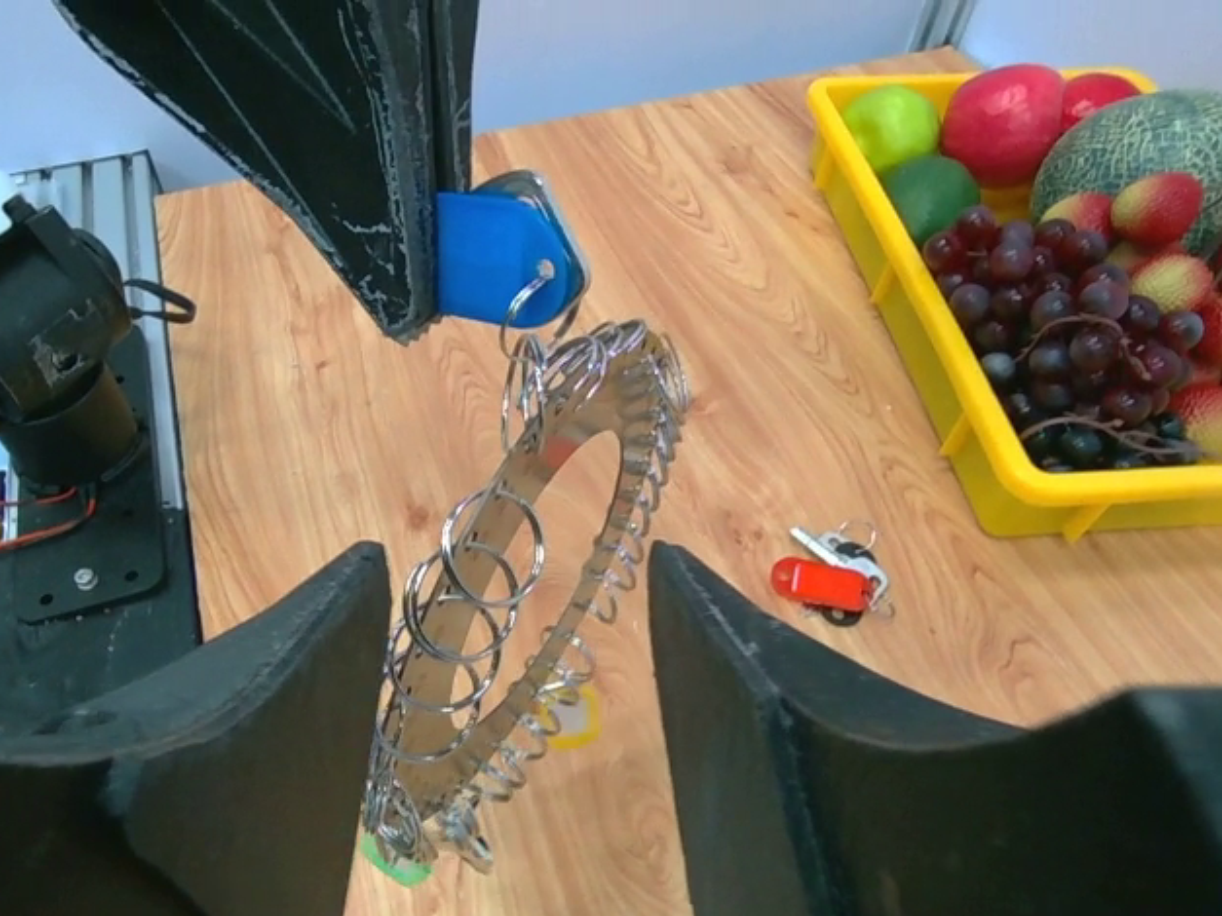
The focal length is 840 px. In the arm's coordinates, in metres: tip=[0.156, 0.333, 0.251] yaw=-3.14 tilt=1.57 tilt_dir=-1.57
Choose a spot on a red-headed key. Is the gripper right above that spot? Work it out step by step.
Red-headed key: pixel (827, 585)
Where the gripper would land: (508, 891)
Error right in the picture ≈ 0.154 m
Error up in the picture ≈ 0.134 m
Picture right, in the arm's axes = (cos(yaw), sin(yaw)) = (cos(-3.14), sin(-3.14)) = (-1.000, -0.002)
Picture up, in the arm's axes = (-sin(yaw), cos(yaw)) = (0.002, -1.000)
Move = error right · picture right + error up · picture up = 0.154 · (-1.000, -0.002) + 0.134 · (0.002, -1.000) = (-0.154, -0.134) m
New position = tip + move = (0.156, 0.333) + (-0.154, -0.134) = (0.002, 0.199) m
Distance to move = √((-0.154)² + (-0.134)²) = 0.204 m
Lined up (within 0.02 m)? 0.204 ≥ 0.02, so no
